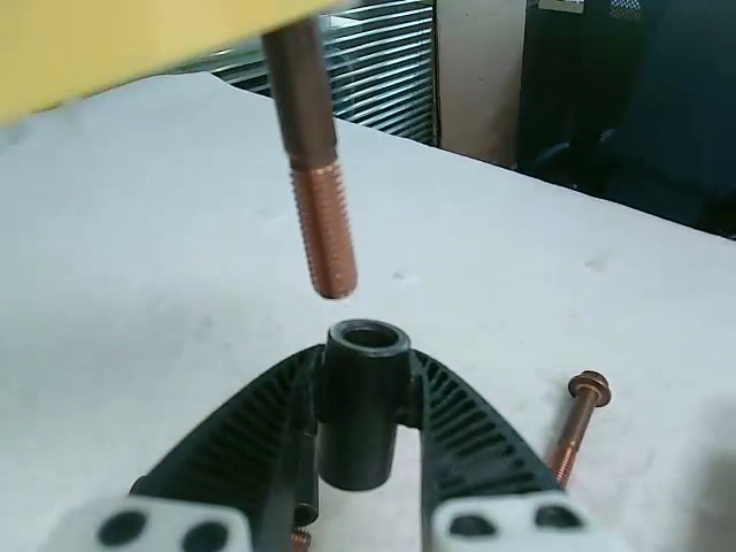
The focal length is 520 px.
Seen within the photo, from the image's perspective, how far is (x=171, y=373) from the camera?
278 mm

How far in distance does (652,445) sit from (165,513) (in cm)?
24.3

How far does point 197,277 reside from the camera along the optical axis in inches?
13.65

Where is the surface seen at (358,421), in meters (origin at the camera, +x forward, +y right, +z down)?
(0.121, -0.005, 0.034)

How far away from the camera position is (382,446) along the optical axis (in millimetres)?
126

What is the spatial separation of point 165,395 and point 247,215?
0.605 feet

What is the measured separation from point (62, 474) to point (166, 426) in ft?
0.15

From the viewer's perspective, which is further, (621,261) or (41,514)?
(621,261)

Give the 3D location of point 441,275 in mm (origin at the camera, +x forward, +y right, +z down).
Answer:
(363, 44, -1)

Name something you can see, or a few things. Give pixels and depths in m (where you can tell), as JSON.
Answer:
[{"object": "bolt", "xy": [314, 171]}, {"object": "sleeve", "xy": [362, 397], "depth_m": 0.118}]

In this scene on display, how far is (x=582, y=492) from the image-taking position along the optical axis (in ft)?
0.75

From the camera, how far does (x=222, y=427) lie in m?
0.10

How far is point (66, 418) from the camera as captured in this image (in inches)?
9.89

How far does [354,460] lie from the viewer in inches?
4.95

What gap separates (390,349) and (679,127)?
531 mm

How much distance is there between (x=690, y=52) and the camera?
0.49 meters

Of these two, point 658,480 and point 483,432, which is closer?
point 483,432

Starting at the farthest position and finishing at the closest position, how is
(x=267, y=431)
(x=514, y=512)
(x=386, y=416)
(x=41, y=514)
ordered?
(x=41, y=514) → (x=386, y=416) → (x=267, y=431) → (x=514, y=512)
